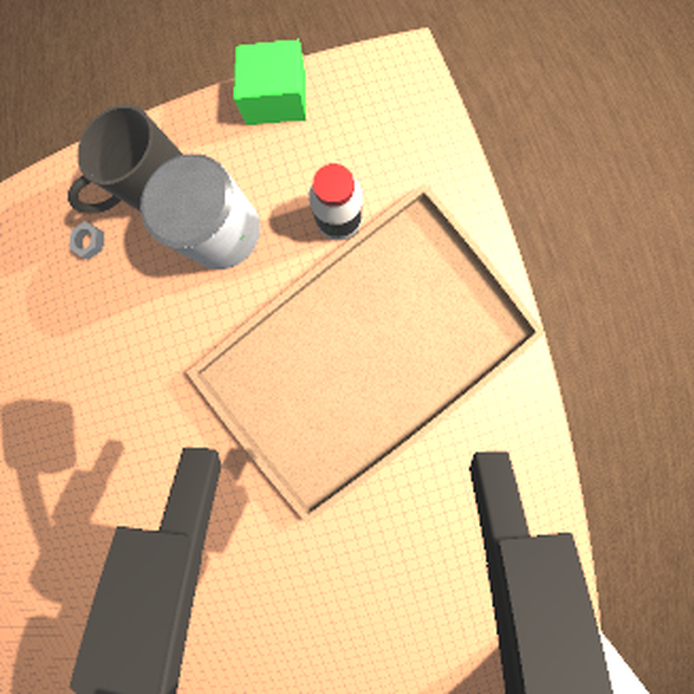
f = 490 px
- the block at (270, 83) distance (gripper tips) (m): 0.36
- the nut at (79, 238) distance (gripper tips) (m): 0.42
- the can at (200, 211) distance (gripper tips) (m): 0.25
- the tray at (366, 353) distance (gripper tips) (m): 0.28
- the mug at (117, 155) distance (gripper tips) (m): 0.39
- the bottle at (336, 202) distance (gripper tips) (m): 0.23
